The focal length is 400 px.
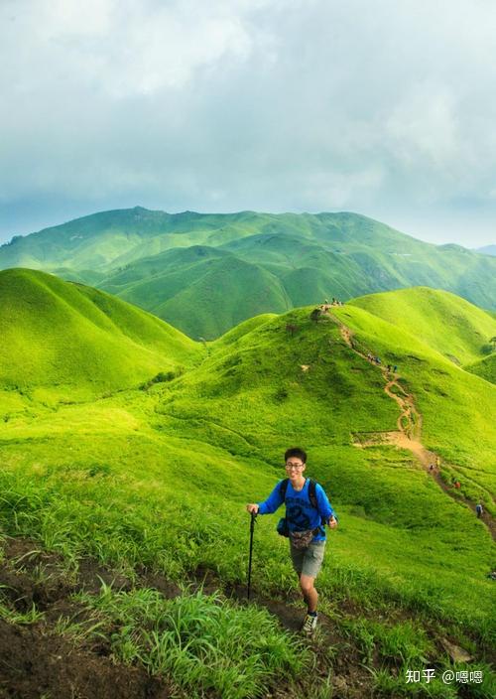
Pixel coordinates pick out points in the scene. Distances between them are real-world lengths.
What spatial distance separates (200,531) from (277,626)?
459cm

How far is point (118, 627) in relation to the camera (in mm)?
6805

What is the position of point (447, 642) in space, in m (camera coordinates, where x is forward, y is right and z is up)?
(10.16, 5.03, -7.38)

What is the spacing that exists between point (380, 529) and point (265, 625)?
1325 inches

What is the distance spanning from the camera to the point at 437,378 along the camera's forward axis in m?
73.7

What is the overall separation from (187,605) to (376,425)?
187 feet

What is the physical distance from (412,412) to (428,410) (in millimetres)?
2763

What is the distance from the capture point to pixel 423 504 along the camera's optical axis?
42500mm

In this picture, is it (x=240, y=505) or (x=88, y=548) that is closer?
(x=88, y=548)

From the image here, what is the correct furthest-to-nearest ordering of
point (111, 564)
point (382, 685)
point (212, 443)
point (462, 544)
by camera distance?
point (212, 443) → point (462, 544) → point (111, 564) → point (382, 685)

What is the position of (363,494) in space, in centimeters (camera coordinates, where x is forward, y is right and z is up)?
(4566, 1307, -1644)

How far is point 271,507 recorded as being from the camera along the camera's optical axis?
951 cm

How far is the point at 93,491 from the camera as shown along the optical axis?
13.6 m

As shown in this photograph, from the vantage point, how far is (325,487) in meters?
47.8

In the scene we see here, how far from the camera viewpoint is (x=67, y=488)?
1349 centimetres

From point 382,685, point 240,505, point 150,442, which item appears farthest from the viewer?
point 150,442

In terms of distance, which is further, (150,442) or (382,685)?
(150,442)

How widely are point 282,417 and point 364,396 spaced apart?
46.5ft

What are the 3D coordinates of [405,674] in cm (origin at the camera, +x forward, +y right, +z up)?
(791, 308, -636)

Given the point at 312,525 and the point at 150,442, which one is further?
the point at 150,442

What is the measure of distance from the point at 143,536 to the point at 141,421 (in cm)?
5760

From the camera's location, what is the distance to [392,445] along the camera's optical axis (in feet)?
183

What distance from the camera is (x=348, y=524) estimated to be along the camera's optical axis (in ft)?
122
